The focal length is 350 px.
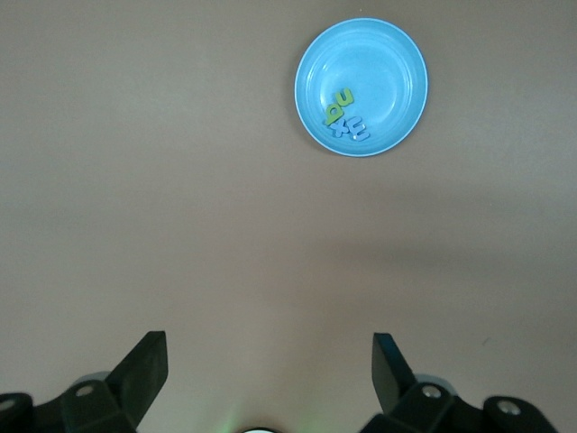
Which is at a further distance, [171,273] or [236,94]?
[171,273]

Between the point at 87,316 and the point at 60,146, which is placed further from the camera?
the point at 87,316

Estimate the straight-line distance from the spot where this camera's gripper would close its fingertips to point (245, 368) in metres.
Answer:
0.56

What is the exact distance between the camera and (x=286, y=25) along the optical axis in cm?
53.6

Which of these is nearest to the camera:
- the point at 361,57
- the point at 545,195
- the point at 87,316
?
the point at 361,57

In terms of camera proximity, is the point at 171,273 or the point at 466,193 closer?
the point at 466,193

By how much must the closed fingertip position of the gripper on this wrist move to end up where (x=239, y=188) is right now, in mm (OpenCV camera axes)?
(-78, -117, 429)

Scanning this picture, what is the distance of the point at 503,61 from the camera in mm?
530

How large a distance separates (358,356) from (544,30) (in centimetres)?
61.0

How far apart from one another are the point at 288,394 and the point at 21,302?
21.35 inches

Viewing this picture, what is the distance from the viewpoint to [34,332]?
2.214ft

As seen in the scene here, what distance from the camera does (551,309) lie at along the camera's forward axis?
613 mm

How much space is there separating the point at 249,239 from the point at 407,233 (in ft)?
0.90

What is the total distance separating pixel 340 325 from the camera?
0.64 m

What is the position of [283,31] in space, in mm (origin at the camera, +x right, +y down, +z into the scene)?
(-12, -293, 538)

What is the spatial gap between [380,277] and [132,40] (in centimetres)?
56.7

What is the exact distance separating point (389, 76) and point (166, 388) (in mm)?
701

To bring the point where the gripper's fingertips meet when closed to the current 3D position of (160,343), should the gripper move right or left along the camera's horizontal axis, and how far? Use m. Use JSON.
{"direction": "left", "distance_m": 0.044}

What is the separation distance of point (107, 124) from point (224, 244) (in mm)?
281

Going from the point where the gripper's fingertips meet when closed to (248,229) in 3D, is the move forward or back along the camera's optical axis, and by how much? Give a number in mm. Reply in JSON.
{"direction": "forward", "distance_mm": 444}

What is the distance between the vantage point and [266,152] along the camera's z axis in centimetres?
57.9

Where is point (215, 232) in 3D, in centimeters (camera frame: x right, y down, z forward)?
(-13.2, 2.1, 61.3)

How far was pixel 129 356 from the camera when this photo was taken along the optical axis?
12.5cm

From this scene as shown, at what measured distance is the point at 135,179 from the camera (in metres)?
0.60

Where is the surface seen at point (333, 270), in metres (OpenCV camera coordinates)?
(0.074, 0.088, 0.618)

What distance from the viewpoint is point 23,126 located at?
589 millimetres

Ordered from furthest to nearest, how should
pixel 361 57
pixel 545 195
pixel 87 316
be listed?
pixel 87 316
pixel 545 195
pixel 361 57
